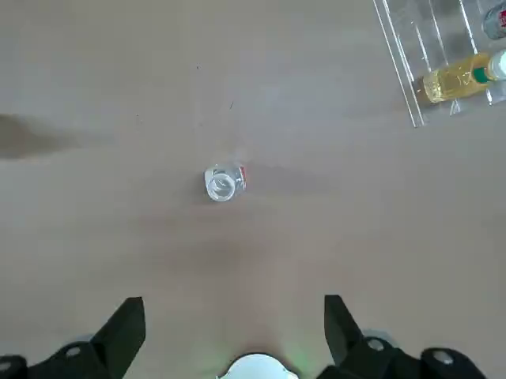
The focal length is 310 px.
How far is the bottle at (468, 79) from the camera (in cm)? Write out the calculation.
True span ≈ 5.9 cm
Endpoints: (461, 61), (474, 93)
Span in pixels = √((474 − 461)² + (93 − 61)²) = 35 px
Depth = focal length × true span ÷ span in pixels = 310 × 5.9 ÷ 35 = 52.3 cm
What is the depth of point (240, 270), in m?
0.67
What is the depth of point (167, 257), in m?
0.67
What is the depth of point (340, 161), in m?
0.64
